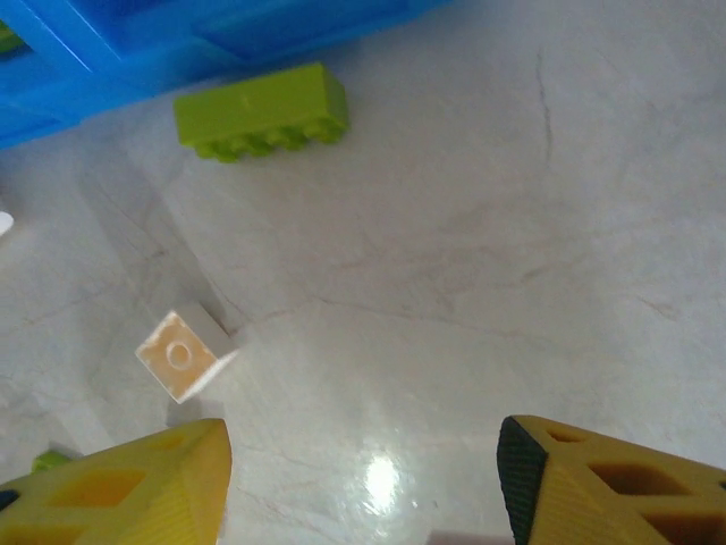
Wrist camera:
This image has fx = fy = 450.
**Question:** Should the TCP slide left or right to align with the green brick at (x=261, y=111)? Reply in plain English.
**Answer:** Easy: left.

**Question:** Should the TCP slide left or right to align with the small beige brick at (x=182, y=354)? Reply in plain English.
**Answer:** Easy: left.

**Question:** What's the forward offset of the small beige brick at (x=182, y=354) from the fingertips along the tool axis (inches)? Reply in plain English.
**Answer:** The small beige brick at (x=182, y=354) is 3.8 inches ahead.

**Question:** Is the gripper going to be short of the green brick at (x=261, y=111) even after moving 6.1 inches in the direction it points? (yes/no)
**Answer:** no

